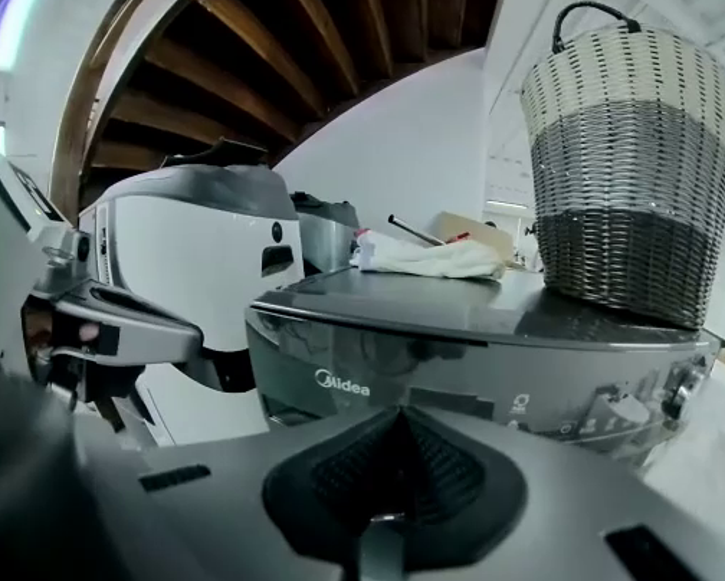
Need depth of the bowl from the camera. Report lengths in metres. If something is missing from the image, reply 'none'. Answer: none
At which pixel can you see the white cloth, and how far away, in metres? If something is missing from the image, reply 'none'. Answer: x=432, y=259, 0.376 metres
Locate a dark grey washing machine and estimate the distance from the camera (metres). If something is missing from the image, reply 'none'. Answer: x=512, y=347, 0.121 metres
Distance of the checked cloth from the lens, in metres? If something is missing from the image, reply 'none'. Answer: none
